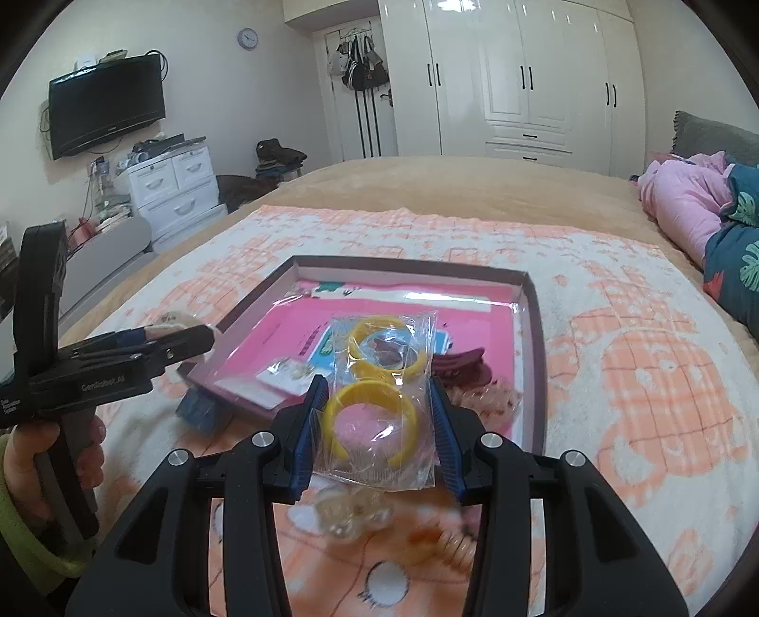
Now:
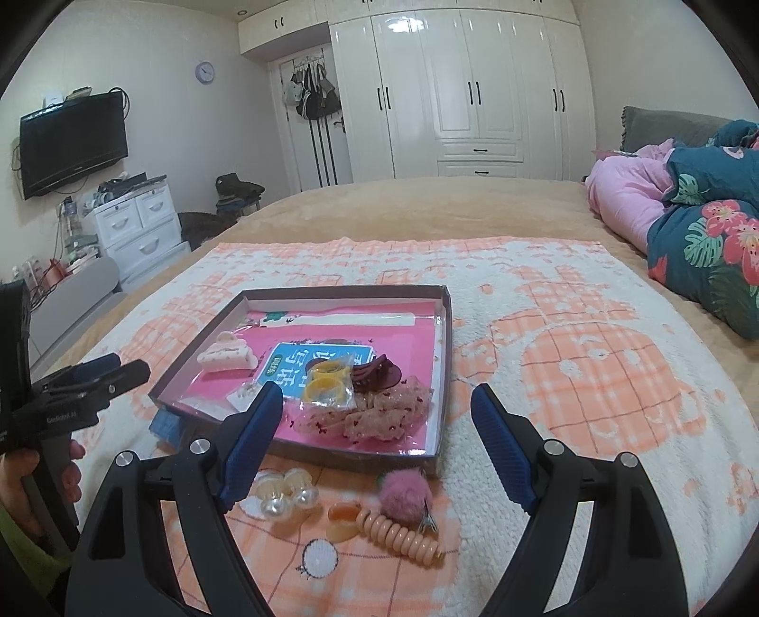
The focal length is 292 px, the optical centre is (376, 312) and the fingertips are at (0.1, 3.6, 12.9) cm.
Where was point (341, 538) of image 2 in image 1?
[413, 561]
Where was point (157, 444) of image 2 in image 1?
[186, 431]
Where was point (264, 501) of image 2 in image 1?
[327, 518]
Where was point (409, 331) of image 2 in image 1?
[485, 318]
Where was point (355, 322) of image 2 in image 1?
[423, 302]
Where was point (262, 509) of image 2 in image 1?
[320, 526]
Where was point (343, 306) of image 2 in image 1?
[408, 283]
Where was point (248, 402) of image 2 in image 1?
[304, 386]
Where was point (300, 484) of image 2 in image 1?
[372, 500]
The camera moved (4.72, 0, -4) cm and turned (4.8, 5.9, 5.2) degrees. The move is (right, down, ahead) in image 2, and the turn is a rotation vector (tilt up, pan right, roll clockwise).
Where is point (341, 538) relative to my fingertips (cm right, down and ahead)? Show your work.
Match in image 1: (413, 561)
Lens distortion: too large to triangulate
Depth by eye ≈ 15.3 cm
Right of the camera ≈ -2.4 cm
Down from the camera ≈ 15.4 cm
From the fingertips = (right, down, depth) - fingertips = (-2.4, 15.4, 15.3) - (0.1, 3.6, 12.9) = (-2.5, 11.8, 2.4) cm
Between the fingers? no
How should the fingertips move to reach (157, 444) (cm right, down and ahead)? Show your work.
Match in image 1: (186, 431)
Lens distortion: too large to triangulate
Depth by eye ≈ 21.7 cm
Right of the camera ≈ -23.0 cm
Down from the camera ≈ 13.9 cm
From the fingertips = (right, down, depth) - fingertips = (-23.0, 13.9, 21.7) - (0.1, 3.6, 12.9) = (-23.1, 10.3, 8.8) cm
Between the fingers? no
